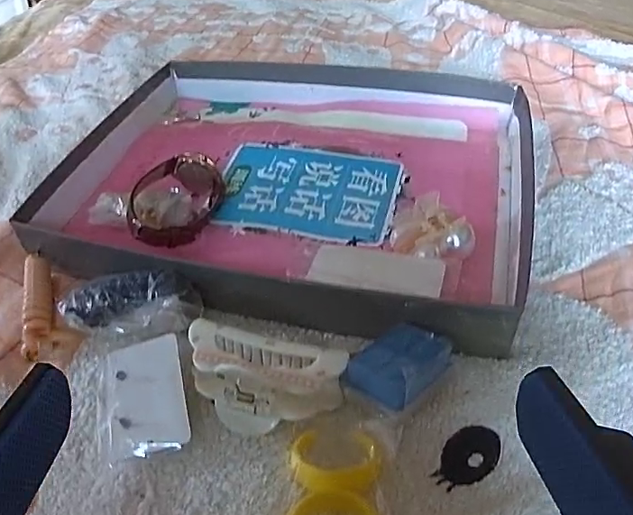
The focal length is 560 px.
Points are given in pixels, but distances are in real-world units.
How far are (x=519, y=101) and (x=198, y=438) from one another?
0.320m

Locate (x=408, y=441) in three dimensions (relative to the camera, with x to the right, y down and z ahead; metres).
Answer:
(0.041, 0.082, 0.235)

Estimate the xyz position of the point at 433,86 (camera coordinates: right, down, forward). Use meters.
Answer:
(0.093, -0.134, 0.415)

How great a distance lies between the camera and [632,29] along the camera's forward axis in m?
0.570

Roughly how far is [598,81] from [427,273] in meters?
0.302

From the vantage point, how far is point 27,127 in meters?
0.484

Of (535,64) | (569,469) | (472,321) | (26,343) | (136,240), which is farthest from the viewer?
(535,64)

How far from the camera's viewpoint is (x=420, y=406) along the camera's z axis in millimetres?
249

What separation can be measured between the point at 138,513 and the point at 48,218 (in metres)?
0.221

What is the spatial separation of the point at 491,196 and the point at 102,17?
58.9cm

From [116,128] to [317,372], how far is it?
278 mm

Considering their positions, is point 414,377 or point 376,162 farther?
point 376,162

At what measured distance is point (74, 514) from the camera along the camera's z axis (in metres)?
0.211

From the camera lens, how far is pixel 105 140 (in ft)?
1.311

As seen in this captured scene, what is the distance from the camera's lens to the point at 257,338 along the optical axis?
0.255 metres

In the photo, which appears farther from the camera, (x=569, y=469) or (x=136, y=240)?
(x=136, y=240)

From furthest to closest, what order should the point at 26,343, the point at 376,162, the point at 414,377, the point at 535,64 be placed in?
the point at 535,64 → the point at 376,162 → the point at 26,343 → the point at 414,377

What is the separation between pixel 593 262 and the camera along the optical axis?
297mm

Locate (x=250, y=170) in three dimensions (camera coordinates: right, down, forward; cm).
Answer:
(-4.7, -6.2, 38.9)

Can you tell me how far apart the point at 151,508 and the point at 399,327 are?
0.457 ft

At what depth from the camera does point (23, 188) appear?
0.398 metres

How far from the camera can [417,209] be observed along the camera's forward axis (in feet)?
1.005
